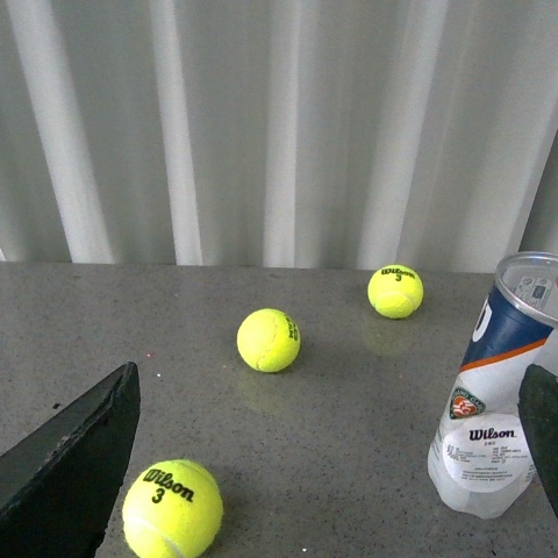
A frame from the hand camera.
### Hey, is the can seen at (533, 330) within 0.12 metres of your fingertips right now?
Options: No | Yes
No

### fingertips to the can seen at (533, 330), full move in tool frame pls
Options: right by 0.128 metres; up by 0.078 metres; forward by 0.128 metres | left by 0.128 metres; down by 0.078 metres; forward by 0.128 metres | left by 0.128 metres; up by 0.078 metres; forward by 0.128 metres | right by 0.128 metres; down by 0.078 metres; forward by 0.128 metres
right by 0.128 metres; down by 0.078 metres; forward by 0.128 metres

